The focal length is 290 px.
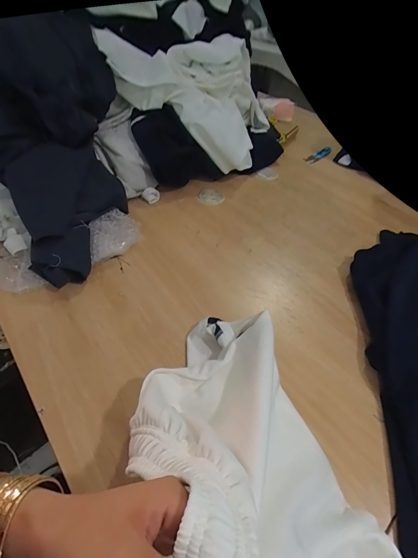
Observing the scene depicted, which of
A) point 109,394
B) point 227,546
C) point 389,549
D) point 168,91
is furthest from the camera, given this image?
point 168,91

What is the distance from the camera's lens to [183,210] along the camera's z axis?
67.1 cm

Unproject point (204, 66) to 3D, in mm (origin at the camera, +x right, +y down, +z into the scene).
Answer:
(-12, -539, 735)

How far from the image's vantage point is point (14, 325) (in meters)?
0.45

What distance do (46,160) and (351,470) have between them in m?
0.71

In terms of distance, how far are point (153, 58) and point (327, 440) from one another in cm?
81.2

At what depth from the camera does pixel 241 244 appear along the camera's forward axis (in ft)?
1.98

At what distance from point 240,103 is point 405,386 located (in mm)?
697

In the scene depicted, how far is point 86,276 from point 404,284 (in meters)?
0.53

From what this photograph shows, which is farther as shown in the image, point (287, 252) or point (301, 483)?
point (287, 252)

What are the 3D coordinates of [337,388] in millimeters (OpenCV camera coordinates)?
(184, 156, 411)

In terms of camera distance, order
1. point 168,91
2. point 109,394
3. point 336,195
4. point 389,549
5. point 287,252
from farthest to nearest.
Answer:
point 336,195, point 168,91, point 287,252, point 109,394, point 389,549

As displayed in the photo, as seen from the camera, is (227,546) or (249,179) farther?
(249,179)

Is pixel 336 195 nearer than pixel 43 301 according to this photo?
No

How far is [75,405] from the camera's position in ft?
1.25

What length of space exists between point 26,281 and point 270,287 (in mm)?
425

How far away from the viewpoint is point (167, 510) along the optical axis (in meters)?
0.17

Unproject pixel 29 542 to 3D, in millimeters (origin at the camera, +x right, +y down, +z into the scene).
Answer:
(-102, 149, 164)

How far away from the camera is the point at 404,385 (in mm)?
378

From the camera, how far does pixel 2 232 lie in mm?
553

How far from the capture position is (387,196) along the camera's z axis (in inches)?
29.39

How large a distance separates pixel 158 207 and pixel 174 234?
11.5 centimetres

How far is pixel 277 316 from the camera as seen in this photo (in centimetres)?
48.7
